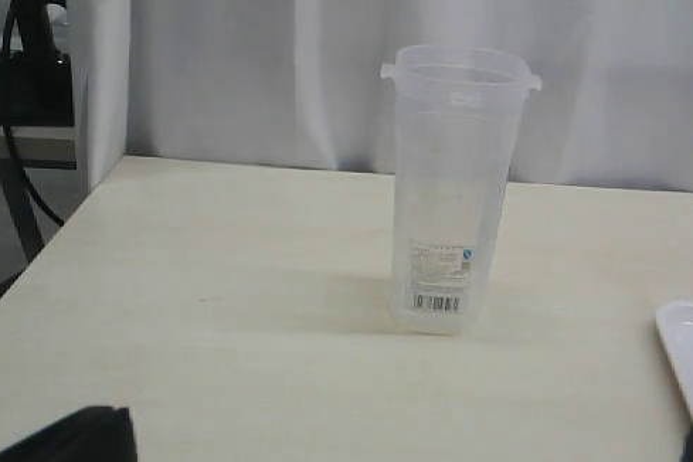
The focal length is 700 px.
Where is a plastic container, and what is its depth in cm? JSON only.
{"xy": [461, 98], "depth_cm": 37.2}
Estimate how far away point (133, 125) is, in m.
0.65
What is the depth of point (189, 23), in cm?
59.9
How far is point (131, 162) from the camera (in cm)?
65.2
